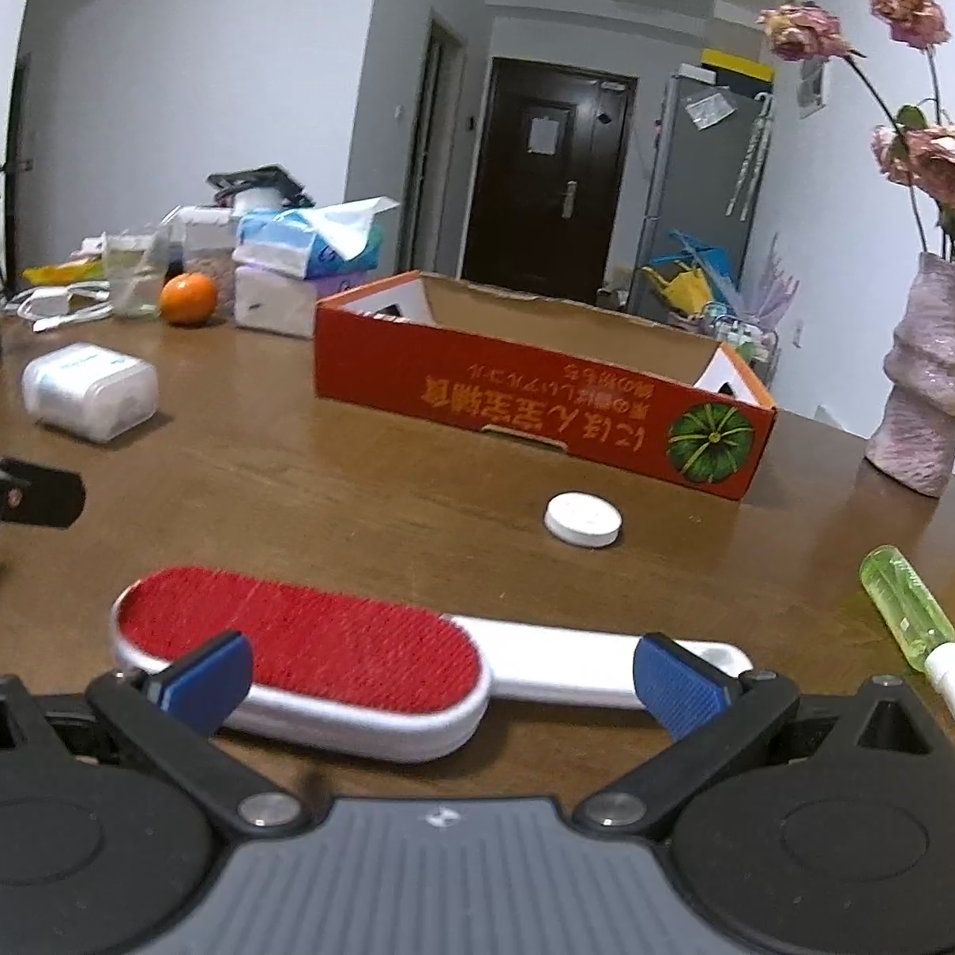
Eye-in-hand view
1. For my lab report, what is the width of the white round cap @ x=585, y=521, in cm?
4.1 cm
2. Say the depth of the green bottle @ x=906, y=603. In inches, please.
9.8 in
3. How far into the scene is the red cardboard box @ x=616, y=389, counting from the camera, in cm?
36.2 cm
